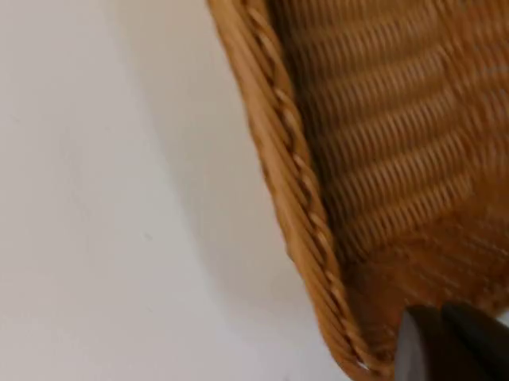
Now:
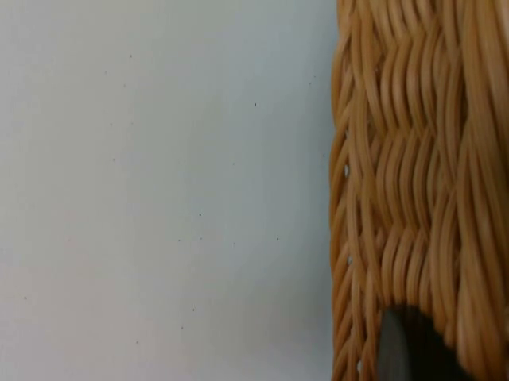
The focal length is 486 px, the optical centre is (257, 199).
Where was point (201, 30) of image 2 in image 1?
out of view
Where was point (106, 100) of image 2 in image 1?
out of view
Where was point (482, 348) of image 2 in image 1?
on the gripper
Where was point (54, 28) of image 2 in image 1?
out of view
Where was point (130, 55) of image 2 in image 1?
out of view
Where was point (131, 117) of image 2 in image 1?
out of view
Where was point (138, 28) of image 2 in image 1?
out of view
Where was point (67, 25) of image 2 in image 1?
out of view
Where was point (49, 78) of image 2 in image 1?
out of view
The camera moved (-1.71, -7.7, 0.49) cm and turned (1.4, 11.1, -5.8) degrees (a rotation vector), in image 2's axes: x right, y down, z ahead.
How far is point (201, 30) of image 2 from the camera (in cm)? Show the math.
In image 1: out of view, so can't triangulate
Estimated depth ≈ 23.7 cm
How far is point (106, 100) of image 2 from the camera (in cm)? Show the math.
In image 1: out of view, so can't triangulate
Estimated depth ≈ 21.0 cm
